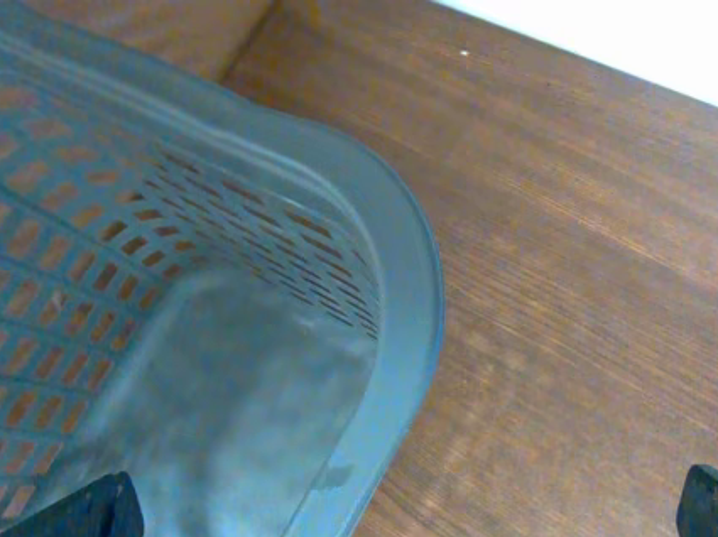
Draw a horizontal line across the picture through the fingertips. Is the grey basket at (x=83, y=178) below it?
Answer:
No.
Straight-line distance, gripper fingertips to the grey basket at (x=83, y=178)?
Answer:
34.4 centimeters, roughly.
